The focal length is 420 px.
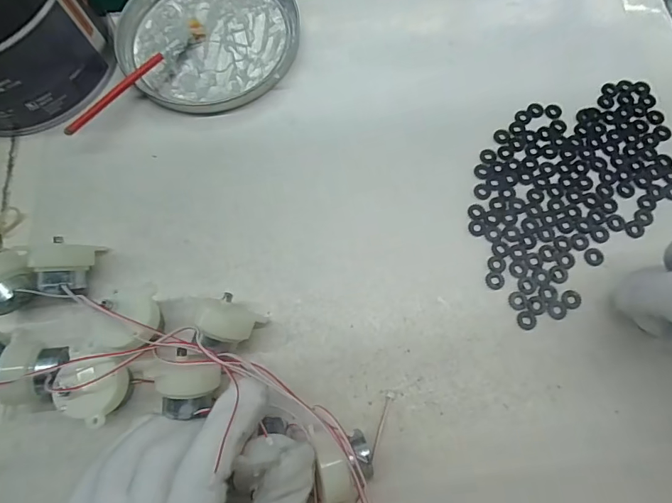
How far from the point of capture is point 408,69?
0.296 metres

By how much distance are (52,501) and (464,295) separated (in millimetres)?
242

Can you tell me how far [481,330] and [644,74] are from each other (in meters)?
0.213

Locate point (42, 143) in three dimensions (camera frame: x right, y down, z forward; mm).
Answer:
(-202, -75, 298)

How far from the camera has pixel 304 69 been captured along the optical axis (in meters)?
0.299

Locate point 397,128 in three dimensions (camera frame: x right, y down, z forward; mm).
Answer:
(42, -84, 284)

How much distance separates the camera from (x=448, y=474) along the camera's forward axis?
0.214 m

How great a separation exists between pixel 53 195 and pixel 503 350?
0.298 m

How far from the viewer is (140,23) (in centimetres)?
32.1

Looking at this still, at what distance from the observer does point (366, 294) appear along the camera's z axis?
24.9 centimetres

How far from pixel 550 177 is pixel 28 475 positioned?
0.340m

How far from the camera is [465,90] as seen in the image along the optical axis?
28.6 centimetres

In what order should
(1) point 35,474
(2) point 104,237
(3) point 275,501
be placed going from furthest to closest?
(2) point 104,237, (1) point 35,474, (3) point 275,501

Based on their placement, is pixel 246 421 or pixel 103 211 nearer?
pixel 246 421

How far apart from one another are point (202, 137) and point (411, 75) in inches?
5.97

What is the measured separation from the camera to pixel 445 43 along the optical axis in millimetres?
300

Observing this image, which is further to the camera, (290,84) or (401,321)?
(290,84)

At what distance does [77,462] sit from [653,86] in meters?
0.421

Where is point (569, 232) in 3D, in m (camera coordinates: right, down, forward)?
(0.141, -0.012, 0.249)

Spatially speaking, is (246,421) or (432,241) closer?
(246,421)

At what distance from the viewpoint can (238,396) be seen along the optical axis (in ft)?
0.643

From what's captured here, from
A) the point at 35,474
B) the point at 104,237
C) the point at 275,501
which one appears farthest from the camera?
the point at 104,237

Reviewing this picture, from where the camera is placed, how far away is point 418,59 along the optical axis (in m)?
0.297
